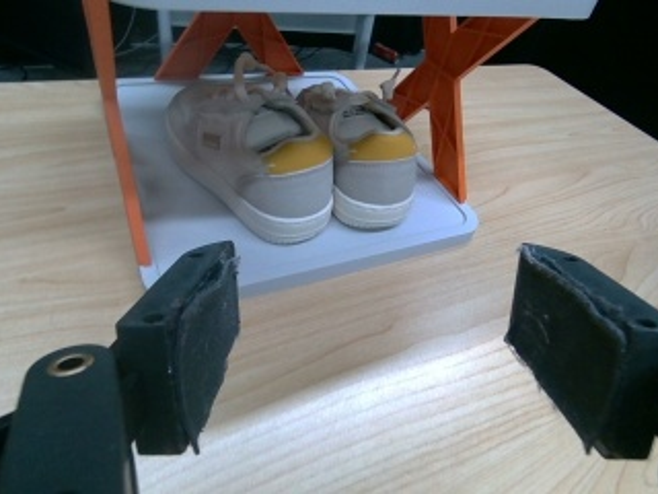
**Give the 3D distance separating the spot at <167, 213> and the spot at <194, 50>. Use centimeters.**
roughly 19.7 cm

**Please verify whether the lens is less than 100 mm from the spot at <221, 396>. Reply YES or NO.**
NO

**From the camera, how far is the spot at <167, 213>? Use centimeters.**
roughly 29.5 cm

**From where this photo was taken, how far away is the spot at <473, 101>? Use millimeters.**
roughly 521 mm

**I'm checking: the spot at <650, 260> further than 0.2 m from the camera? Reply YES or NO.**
YES

